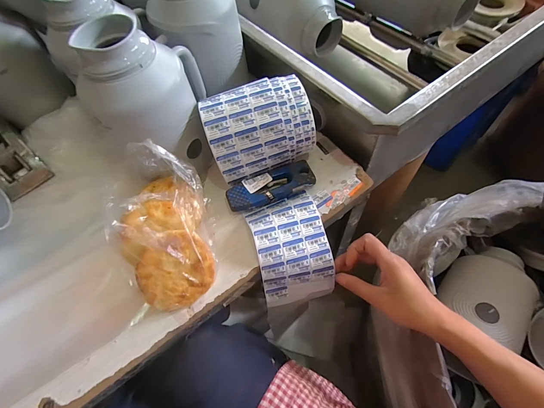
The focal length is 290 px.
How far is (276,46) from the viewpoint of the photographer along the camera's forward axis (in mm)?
477

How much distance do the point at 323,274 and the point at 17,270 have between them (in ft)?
1.406

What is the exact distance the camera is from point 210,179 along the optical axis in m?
0.477

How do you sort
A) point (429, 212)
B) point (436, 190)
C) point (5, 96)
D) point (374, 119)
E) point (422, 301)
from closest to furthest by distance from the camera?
point (422, 301) → point (374, 119) → point (5, 96) → point (429, 212) → point (436, 190)

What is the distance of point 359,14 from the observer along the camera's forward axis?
0.662 m

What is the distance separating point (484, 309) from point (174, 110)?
1.748 feet

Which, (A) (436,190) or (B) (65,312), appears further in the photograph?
(A) (436,190)

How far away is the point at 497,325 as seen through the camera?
16.85 inches

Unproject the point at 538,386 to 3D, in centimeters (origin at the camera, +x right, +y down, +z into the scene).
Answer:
(26.5, 18.1, 29.2)

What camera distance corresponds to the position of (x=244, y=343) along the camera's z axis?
1.271 feet

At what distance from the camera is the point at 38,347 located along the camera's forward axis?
36.9 cm

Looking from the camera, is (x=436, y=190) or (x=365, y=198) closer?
(x=365, y=198)

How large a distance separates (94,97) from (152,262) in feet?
0.676

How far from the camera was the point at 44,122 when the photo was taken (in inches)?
20.07

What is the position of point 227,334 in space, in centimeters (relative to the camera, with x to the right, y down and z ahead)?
(-5.9, 17.2, 38.6)

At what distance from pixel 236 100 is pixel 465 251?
0.564 m

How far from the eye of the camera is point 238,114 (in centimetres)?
39.4

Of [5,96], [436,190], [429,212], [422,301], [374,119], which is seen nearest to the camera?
[422,301]

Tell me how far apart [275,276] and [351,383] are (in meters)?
0.636

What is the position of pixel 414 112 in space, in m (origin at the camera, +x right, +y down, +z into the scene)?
(0.188, -0.121, 0.387)

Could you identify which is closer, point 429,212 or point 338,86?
point 338,86

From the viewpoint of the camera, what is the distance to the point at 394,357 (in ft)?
1.586

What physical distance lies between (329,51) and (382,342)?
21.91 inches
